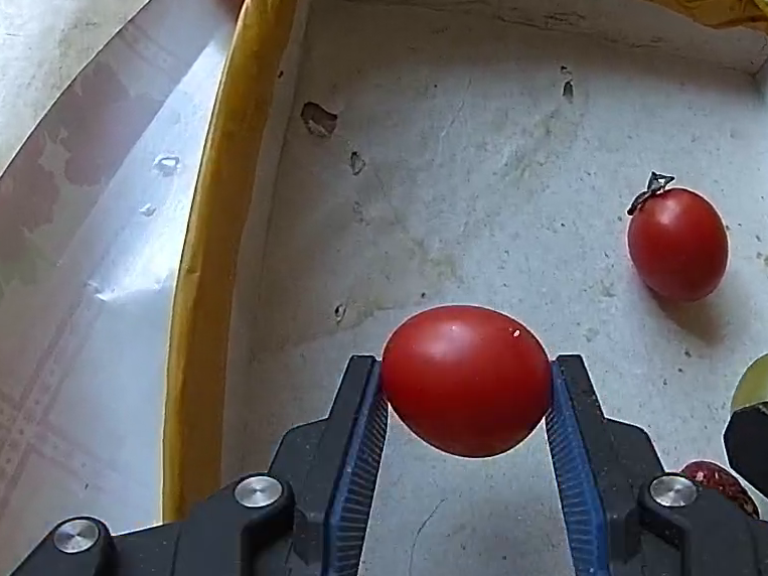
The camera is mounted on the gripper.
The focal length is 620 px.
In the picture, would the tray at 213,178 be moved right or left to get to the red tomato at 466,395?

right

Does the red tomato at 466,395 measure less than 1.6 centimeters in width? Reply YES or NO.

NO

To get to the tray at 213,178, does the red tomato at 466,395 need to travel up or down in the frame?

up

